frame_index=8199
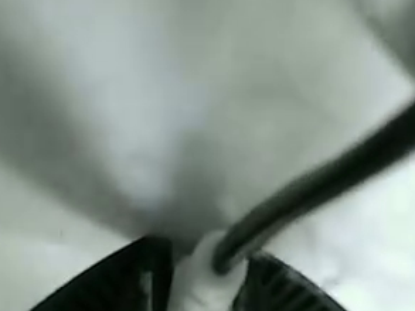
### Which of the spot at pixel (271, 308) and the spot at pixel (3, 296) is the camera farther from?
The spot at pixel (3, 296).

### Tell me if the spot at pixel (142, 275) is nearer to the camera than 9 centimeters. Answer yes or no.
No.

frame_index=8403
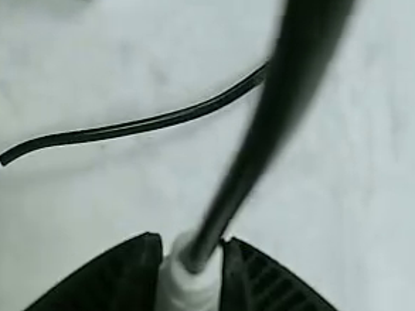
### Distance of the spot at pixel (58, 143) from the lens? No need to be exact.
24 centimeters.

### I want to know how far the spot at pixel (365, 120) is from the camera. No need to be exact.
25 centimeters.

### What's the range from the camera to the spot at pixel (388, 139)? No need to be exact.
25 centimeters.

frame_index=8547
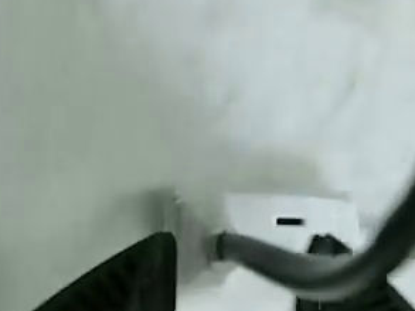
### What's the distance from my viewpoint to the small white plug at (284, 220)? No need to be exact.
16 centimeters.

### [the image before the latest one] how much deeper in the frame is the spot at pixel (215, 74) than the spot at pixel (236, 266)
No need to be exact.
13 centimeters.

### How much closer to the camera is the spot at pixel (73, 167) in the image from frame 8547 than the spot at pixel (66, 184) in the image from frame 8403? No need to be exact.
7 centimeters.

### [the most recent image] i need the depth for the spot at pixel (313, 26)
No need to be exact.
18 centimeters.

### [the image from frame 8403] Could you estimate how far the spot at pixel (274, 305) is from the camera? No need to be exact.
11 centimeters.

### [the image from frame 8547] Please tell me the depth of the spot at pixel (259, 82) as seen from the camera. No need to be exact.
17 centimeters.

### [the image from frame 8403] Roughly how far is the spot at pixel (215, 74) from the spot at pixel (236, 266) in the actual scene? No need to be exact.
14 centimeters.

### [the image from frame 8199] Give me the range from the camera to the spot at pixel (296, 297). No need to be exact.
11 centimeters.

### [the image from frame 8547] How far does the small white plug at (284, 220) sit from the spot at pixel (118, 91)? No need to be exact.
6 centimeters.

